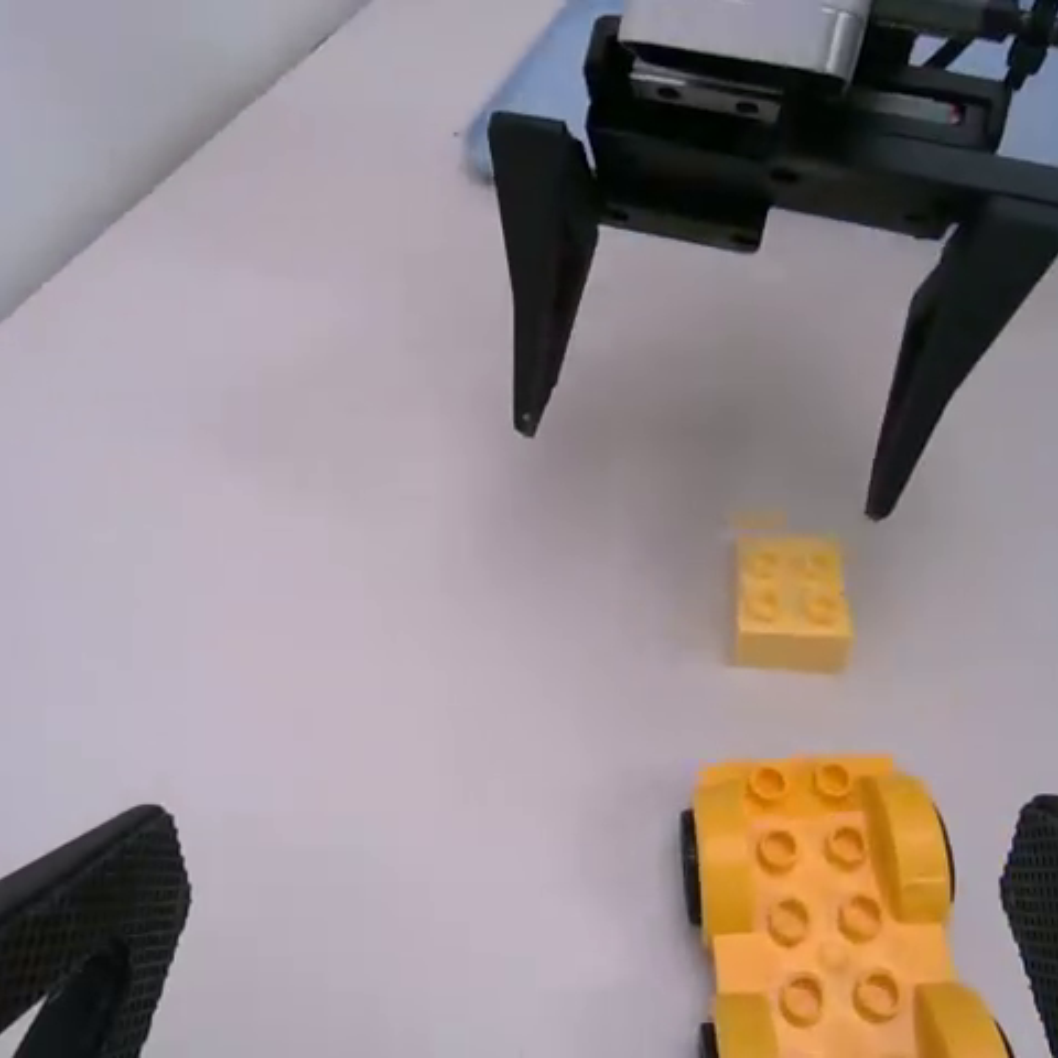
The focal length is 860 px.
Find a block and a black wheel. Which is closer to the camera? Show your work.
Block: at (792, 607), depth ≈ 25.1 cm
Black wheel: at (691, 898), depth ≈ 20.8 cm
Compare the depths: 20.8 < 25.1
Answer: black wheel
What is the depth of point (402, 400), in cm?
35.5
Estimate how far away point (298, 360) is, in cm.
37.9
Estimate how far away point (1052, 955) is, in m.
0.086
